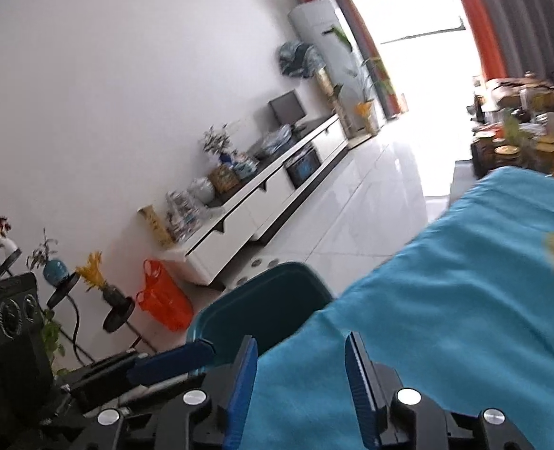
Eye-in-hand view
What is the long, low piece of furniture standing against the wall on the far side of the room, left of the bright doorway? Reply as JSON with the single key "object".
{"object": "white cabinet"}
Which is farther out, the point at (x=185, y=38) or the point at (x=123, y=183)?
the point at (x=185, y=38)
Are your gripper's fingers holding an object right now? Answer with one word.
No
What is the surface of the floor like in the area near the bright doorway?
Shiny, pale tiles
